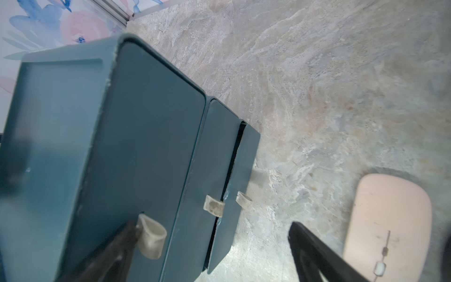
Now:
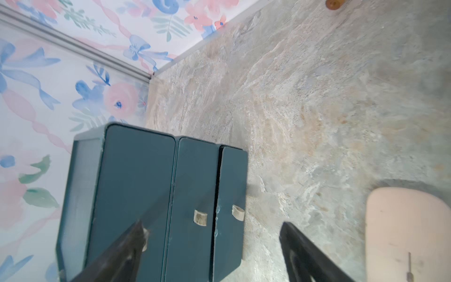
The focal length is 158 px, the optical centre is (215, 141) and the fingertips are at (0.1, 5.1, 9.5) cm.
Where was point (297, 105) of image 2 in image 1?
[306, 84]
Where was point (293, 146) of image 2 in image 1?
[294, 125]
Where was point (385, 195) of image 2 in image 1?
[376, 180]
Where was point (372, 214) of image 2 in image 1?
[362, 196]
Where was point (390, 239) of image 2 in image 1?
[375, 219]
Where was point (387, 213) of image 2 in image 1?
[376, 196]
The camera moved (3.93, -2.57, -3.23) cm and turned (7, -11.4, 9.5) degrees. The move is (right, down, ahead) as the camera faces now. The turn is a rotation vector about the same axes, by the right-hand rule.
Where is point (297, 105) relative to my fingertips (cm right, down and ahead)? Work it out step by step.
Same point in image 1: (306, 84)
Lens distortion: small
Without the rotation = (306, 84) rotated by (-7, 11.4, -9.5) degrees = (337, 81)
Disparity in x = 337 - 297 = 40 px
Pixels from centre = 337 - 215 = 122 px
Depth = (focal length * move right - pixels from centre * move ahead) / disparity = (158 * 3.93 - 122 * (-3.23)) / 40 = (620.94 - (-394.06)) / 40 = 1015 / 40 = 25.4 cm
Right of the camera ~ 13.3 cm
Down from the camera ~ -5.3 cm
Offset = (right, down, depth) - fingertips = (13.3, -5.3, 25.4) - (0.1, 5.1, 9.5) = (13.2, -10.4, 15.9) cm
Between the fingers? no
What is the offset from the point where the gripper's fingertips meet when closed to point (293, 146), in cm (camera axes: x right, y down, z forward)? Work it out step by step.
Same point in image 1: (294, 125)
Lens distortion: small
Without the rotation = (294, 125) rotated by (-7, 11.4, -9.5) degrees = (334, 126)
Disparity in x = 334 - 293 = 41 px
Pixels from centre = 334 - 215 = 119 px
Depth = (focal length * move right - pixels from centre * move ahead) / disparity = (158 * 3.93 - 119 * (-3.23)) / 41 = (620.94 - (-384.37)) / 41 = 1005.31 / 41 = 24.5 cm
Right of the camera = (x - centre x) * depth / focal length = (293 - 215) * 24.5 / 158 = 12.1 cm
Down from the camera = (y - centre y) * depth / focal length = (146 - 141) * 24.5 / 158 = 0.8 cm
Offset = (right, down, depth) - fingertips = (12.1, 0.8, 24.5) - (0.1, 5.1, 9.5) = (12.0, -4.3, 15.0) cm
Between the fingers? no
